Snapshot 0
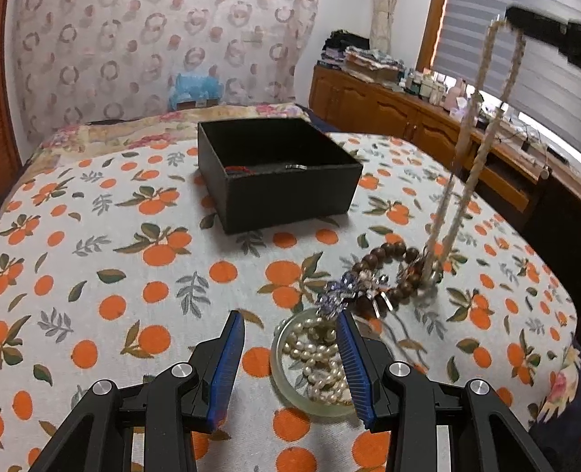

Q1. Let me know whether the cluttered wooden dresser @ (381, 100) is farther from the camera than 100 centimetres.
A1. yep

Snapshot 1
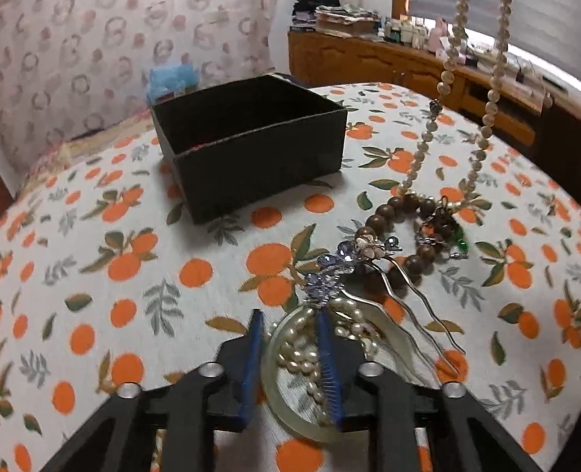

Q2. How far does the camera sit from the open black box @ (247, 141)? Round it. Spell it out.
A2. sixteen centimetres

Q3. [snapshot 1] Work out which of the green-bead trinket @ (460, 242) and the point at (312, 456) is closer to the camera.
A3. the point at (312, 456)

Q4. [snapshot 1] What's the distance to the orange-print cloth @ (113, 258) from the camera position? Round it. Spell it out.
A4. seventeen centimetres

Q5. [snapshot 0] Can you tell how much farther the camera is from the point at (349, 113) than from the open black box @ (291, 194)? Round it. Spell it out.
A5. one hundred sixty-one centimetres

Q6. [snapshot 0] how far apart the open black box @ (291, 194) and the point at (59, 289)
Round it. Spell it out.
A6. twenty-one centimetres

